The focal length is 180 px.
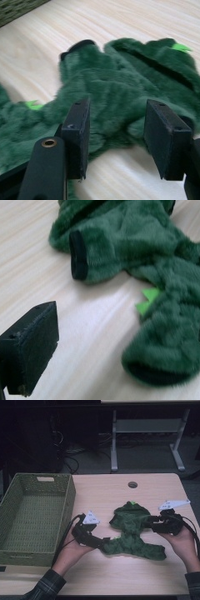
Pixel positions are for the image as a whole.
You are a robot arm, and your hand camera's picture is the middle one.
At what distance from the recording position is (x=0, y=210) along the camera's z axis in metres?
0.280

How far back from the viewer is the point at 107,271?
0.620 ft

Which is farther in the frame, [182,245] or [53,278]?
[53,278]

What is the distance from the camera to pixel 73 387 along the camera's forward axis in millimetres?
154

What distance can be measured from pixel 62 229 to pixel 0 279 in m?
0.092

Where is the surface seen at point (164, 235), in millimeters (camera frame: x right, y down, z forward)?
(68, -67, 184)

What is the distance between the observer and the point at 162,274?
18.4 cm

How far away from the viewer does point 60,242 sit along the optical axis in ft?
0.720

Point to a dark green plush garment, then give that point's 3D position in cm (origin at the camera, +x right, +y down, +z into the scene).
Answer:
(170, 283), at (6.9, -1.6, 17.3)

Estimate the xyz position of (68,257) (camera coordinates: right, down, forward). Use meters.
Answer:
(-0.038, -0.052, 0.226)

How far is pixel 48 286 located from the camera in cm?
20.6

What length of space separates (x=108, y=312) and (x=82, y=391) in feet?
0.248

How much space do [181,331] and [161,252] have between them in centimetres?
8.5

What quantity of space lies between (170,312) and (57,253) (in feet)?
0.503

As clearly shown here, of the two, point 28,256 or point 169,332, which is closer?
point 169,332

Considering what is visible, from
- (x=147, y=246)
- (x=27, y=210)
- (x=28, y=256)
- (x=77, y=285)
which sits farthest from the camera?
(x=27, y=210)

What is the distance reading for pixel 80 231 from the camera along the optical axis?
182 mm

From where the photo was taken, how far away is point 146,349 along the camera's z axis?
0.464ft
